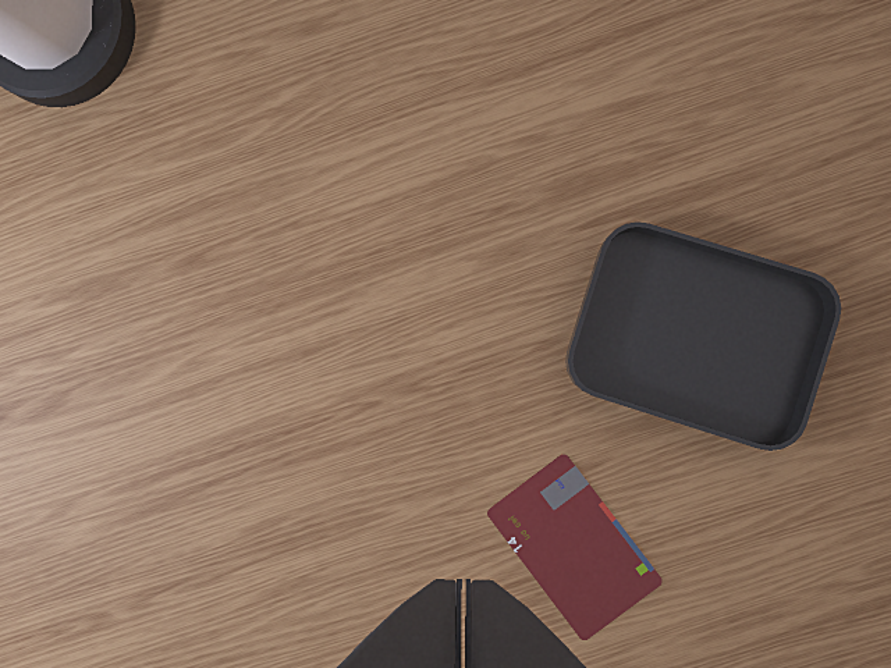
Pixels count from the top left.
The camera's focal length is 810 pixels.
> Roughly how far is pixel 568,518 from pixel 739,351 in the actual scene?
127 mm
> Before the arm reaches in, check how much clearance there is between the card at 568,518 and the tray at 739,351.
35 mm
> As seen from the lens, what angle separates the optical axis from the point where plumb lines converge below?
5°
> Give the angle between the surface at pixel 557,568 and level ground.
0°
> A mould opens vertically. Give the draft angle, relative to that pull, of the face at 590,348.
90°
